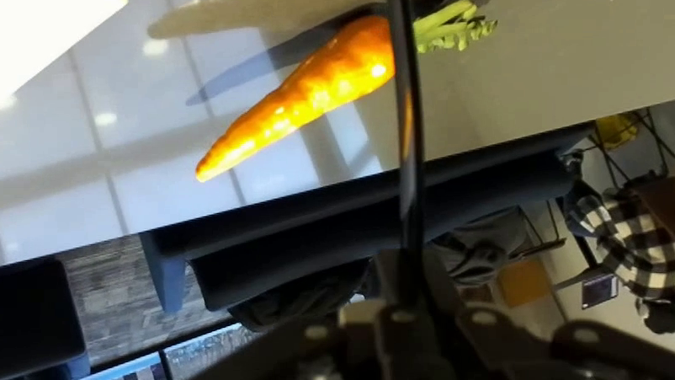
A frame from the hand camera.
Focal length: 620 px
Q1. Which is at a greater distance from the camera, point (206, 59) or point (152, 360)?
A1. Seen from the camera, of point (206, 59) and point (152, 360) the further one is point (152, 360).

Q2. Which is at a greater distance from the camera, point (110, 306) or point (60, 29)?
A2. Seen from the camera, of point (110, 306) and point (60, 29) the further one is point (110, 306).

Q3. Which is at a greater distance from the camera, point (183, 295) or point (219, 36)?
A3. Seen from the camera, of point (183, 295) and point (219, 36) the further one is point (183, 295).

